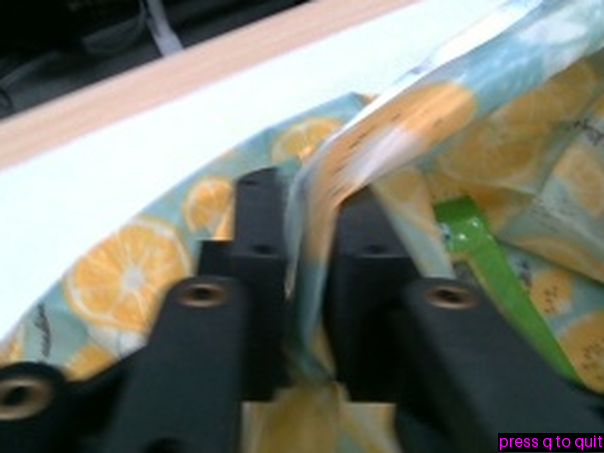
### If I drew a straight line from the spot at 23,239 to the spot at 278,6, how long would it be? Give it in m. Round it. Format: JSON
{"value_m": 1.63}

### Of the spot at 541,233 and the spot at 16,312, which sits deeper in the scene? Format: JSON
{"value": "spot at 16,312"}

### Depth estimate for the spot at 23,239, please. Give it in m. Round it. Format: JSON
{"value_m": 0.30}

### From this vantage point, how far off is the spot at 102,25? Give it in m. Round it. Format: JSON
{"value_m": 1.75}

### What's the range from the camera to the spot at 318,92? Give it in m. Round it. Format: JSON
{"value_m": 0.36}

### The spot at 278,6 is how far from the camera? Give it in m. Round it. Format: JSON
{"value_m": 1.75}

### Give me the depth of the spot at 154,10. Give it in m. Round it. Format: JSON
{"value_m": 1.59}

